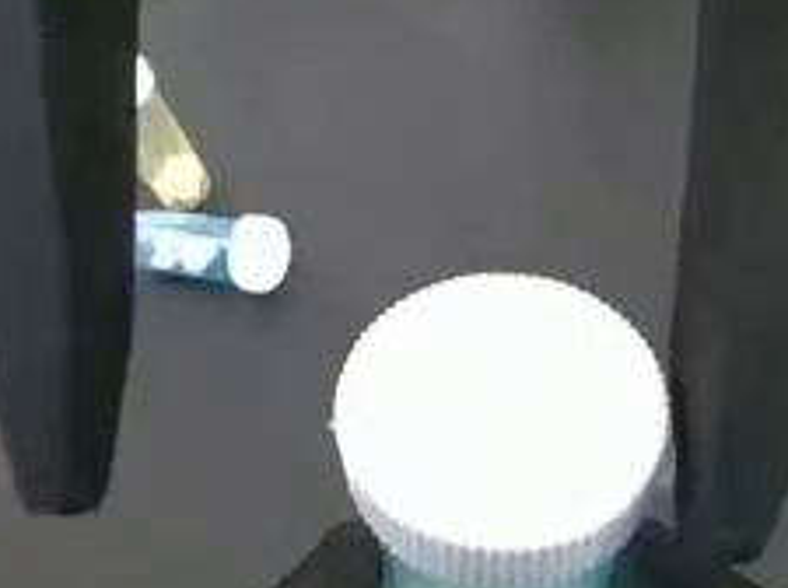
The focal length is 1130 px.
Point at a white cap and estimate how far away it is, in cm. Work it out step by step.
Pixel: (502, 400)
Endpoints: (334, 432), (667, 432)
Span in pixels = 667 - 334 = 333 px
Actual span ≈ 2.7 cm
Depth = focal length · actual span / span in pixels = 1130 · 2.7 / 333 = 9.2 cm
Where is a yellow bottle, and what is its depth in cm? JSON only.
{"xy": [169, 166], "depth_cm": 44.2}
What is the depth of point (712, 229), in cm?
8.6
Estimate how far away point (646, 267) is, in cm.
36.4
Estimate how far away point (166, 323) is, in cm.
42.2
